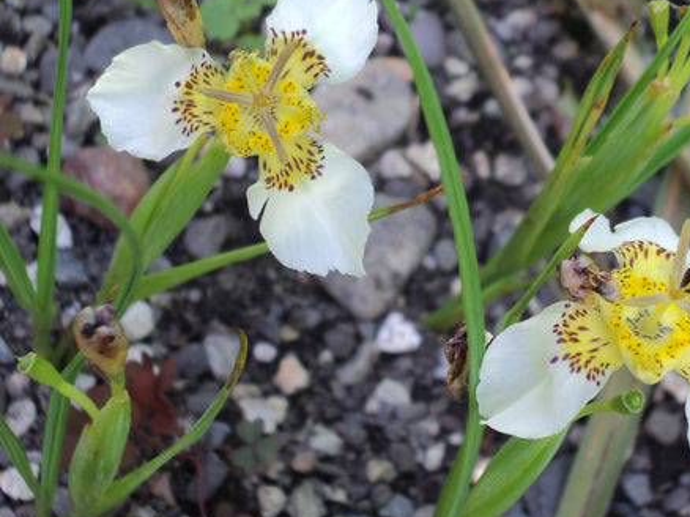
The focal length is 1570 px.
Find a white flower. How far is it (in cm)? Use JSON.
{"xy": [634, 341], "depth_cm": 24.9}
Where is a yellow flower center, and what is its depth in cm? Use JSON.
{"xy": [262, 107], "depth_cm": 25.5}
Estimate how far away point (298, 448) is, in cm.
30.7
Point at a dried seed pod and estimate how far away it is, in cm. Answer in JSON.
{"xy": [178, 2], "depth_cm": 25.4}
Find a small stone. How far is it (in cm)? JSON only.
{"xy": [106, 180], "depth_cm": 31.4}
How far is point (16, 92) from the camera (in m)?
0.320
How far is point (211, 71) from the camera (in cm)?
26.2
